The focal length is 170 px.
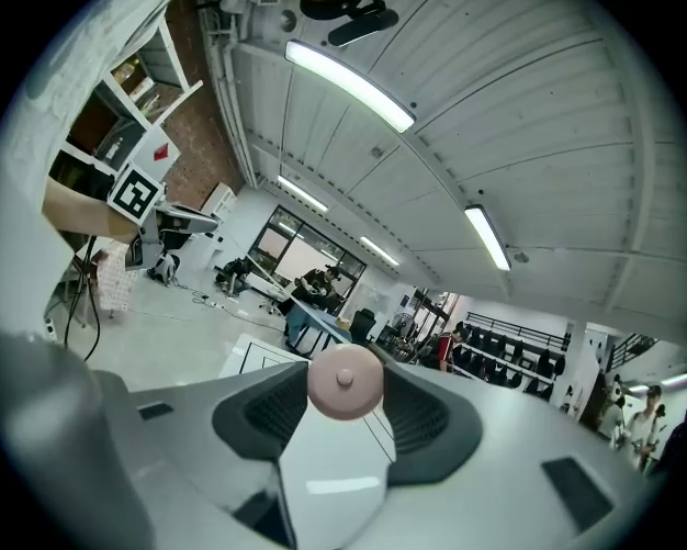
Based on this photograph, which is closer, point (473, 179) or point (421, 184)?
point (473, 179)

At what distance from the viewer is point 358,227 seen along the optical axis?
4254 millimetres

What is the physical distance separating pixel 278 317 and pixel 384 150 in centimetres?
367.7

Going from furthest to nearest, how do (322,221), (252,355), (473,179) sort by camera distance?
(322,221), (473,179), (252,355)

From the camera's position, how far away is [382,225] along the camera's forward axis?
11.647 feet

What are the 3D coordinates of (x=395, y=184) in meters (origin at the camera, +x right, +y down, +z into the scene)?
(0.768, -1.339, 2.236)

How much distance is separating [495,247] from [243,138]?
4147 millimetres

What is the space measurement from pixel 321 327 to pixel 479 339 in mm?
2747

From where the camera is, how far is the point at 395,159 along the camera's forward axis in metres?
1.811

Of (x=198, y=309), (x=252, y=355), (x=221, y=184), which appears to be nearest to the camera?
(x=252, y=355)

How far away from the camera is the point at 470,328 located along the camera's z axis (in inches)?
100.76

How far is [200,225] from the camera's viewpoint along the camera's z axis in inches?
9.06

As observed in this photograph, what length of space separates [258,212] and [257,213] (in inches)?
1.77

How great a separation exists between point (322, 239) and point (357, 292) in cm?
199.2

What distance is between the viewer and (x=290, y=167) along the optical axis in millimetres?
2794

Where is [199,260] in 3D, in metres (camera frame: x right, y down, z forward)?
(-3.081, -0.327, 2.893)

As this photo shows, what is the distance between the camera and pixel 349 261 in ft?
17.630

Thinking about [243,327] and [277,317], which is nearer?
[243,327]

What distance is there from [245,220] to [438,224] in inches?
185.22

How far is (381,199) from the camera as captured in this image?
273.2 cm

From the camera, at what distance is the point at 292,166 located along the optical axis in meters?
2.805

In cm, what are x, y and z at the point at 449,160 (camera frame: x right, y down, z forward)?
(113.1, -123.9, 140.6)

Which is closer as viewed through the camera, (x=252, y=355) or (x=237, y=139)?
(x=252, y=355)
